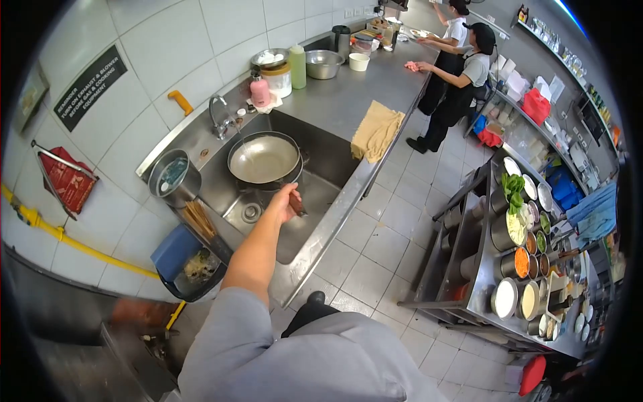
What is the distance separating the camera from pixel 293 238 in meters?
1.07

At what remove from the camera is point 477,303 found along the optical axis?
0.55 m

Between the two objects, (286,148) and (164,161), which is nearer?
(164,161)

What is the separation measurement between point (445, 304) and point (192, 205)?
1186mm

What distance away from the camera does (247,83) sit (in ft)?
2.64

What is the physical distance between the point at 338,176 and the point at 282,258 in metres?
0.51

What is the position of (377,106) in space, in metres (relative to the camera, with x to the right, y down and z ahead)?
(0.291, -0.476, 0.899)

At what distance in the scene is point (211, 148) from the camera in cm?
77.9

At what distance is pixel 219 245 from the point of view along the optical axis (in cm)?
56.5

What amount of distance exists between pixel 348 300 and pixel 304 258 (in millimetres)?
972

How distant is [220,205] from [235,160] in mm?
279

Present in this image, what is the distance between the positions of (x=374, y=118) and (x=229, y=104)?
666mm

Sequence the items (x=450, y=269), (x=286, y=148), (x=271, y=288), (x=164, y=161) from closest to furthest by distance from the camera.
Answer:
1. (x=271, y=288)
2. (x=164, y=161)
3. (x=286, y=148)
4. (x=450, y=269)

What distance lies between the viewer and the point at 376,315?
131.5 centimetres

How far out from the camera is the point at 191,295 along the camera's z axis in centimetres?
82.4

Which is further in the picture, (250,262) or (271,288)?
(271,288)

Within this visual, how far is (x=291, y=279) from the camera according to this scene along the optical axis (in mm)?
564

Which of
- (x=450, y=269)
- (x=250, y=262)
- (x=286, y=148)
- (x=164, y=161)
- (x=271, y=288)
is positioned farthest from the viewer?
(x=450, y=269)

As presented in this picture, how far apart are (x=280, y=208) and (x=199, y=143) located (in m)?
0.52

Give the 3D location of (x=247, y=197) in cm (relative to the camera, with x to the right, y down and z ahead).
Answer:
(-36.2, -3.5, 102.1)

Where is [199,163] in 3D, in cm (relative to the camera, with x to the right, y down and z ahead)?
(-47.9, -16.2, 73.2)

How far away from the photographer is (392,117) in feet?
2.81
